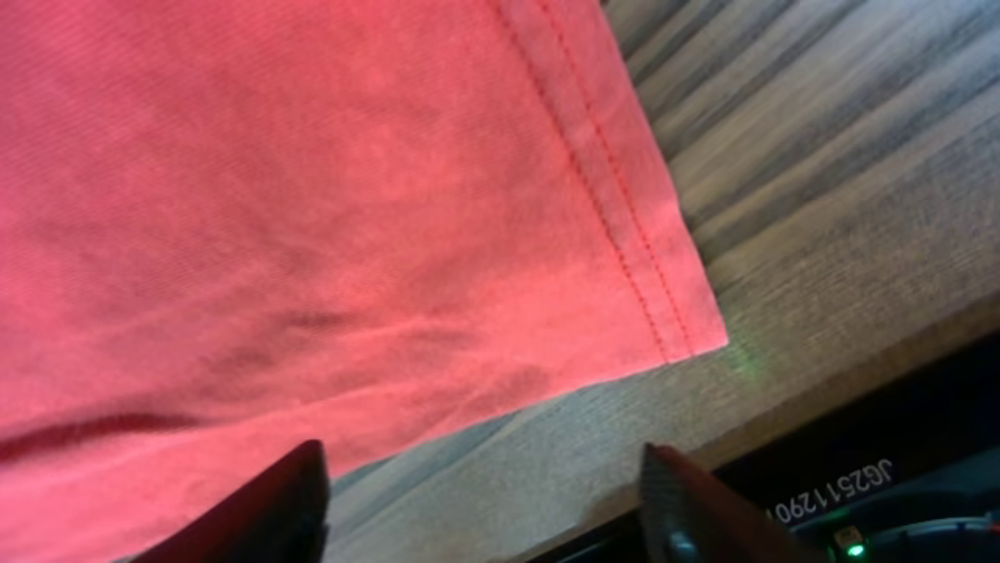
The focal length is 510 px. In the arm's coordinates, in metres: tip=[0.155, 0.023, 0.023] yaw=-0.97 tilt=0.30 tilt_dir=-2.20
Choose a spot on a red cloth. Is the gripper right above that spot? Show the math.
Red cloth: at (346, 243)
Where the gripper would land: (481, 342)
Offset right in the picture ≈ -0.026 m
Offset up in the picture ≈ 0.030 m
Picture right, in the arm's axes = (cos(yaw), sin(yaw)) = (cos(-0.97), sin(-0.97)) = (0.565, -0.825)
Picture up, in the arm's axes = (-sin(yaw), cos(yaw)) = (0.825, 0.565)
Move = offset right · picture right + offset up · picture up = -0.026 · (0.565, -0.825) + 0.030 · (0.825, 0.565) = (0.010, 0.038) m
New position = tip + move = (0.155, 0.023) + (0.010, 0.038) = (0.165, 0.061) m
Distance to move = √(0.010² + 0.038²) = 0.039 m
Lined up (within 0.02 m)? 0.039 ≥ 0.02, so no
